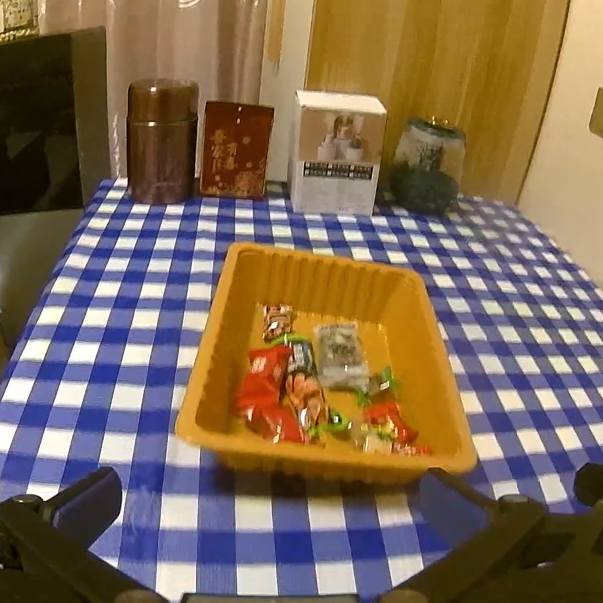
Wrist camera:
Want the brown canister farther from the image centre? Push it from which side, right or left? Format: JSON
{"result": "right"}
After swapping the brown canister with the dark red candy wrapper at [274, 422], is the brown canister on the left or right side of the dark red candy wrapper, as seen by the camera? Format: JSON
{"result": "right"}
